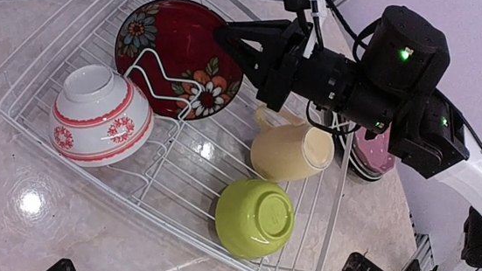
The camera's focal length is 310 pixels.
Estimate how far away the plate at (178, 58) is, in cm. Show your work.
True size ≈ 15.1 cm
Edge pixels: (156, 0), (195, 119)
Size in pixels = √((195 − 156)² + (119 − 0)²) = 125 px
Distance = focal length × true size ÷ size in pixels = 310 × 15.1 ÷ 125 = 37.4 cm
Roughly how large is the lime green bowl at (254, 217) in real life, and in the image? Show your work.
True size ≈ 10.2 cm
Edge pixels: (254, 179), (254, 260)
Size in pixels = 260 − 179 = 81 px
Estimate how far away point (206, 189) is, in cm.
41.5
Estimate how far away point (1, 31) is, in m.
0.34
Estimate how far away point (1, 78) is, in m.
0.33
